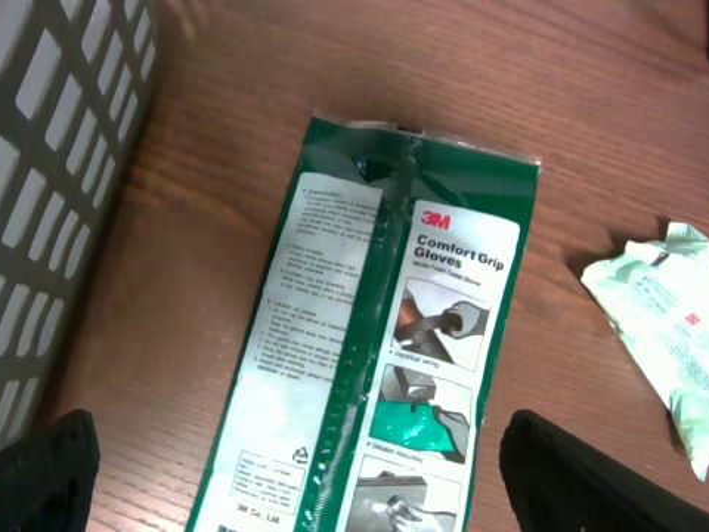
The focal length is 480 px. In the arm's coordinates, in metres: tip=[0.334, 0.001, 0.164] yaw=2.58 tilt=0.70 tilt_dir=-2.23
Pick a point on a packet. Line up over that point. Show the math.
Packet: pixel (343, 455)
Going straight down, the gripper lands at: (268, 405)
Gap right in the picture ≈ 0.039 m
Gap up in the picture ≈ -0.025 m
Picture right, in the arm's axes = (cos(yaw), sin(yaw)) = (cos(2.58), sin(2.58)) = (-0.846, 0.533)
Picture up, in the arm's axes = (-sin(yaw), cos(yaw)) = (-0.533, -0.846)
Move = gap right × picture right + gap up × picture up = 0.039 × (-0.846, 0.533) + (-0.025) × (-0.533, -0.846) = (-0.020, 0.042) m
Target = tip + move = (0.334, 0.001) + (-0.020, 0.042) = (0.314, 0.043) m
Distance to move = √((-0.020)² + 0.042²) = 0.047 m
Lined up to begin with (within 0.02 m)? 0.047 ≥ 0.02, so no
